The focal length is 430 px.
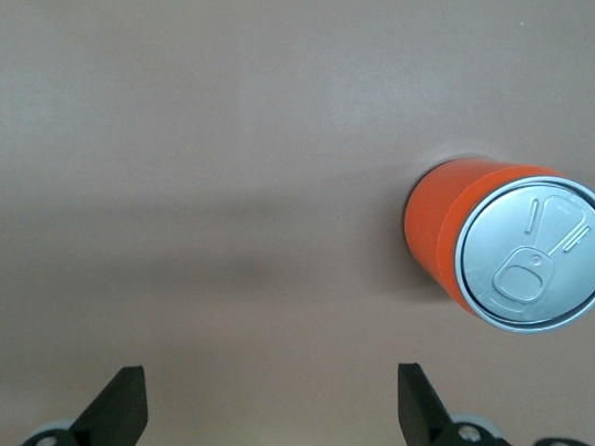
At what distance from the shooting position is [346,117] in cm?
60.6

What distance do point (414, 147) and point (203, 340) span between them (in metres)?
0.44

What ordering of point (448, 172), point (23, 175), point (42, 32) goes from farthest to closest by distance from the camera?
1. point (23, 175)
2. point (42, 32)
3. point (448, 172)

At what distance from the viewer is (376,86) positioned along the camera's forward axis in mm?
595

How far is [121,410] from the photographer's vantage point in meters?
0.13

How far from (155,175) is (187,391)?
1.166 feet

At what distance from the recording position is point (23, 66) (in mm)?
610

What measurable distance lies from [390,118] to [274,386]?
457 mm

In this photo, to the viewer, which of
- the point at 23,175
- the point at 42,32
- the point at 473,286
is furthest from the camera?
the point at 23,175

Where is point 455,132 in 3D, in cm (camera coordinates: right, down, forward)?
(22.5, -12.9, 60.4)

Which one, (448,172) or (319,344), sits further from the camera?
(319,344)

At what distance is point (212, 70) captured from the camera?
600 millimetres

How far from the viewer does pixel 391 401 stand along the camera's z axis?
69.5 centimetres

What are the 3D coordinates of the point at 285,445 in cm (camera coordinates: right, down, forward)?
(-2.0, 37.3, 72.0)

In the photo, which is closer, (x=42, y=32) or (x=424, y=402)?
(x=424, y=402)

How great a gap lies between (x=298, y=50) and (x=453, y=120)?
23.9cm

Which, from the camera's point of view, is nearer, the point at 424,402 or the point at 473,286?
the point at 424,402

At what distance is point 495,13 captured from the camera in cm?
56.8

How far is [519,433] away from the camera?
696mm

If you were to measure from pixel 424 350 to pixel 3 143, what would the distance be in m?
0.71

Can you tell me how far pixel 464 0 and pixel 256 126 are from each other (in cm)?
33.1

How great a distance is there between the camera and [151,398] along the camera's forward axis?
711mm

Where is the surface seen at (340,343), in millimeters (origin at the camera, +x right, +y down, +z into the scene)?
(68, 190, 678)
